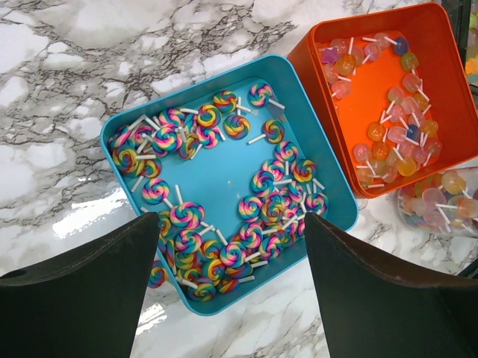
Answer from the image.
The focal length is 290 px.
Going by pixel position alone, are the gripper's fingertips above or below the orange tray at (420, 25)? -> below
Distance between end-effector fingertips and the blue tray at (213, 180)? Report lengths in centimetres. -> 15.5
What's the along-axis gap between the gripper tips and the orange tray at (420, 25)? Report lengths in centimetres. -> 29.4
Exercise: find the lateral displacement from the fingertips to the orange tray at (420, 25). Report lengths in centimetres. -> right 22.7
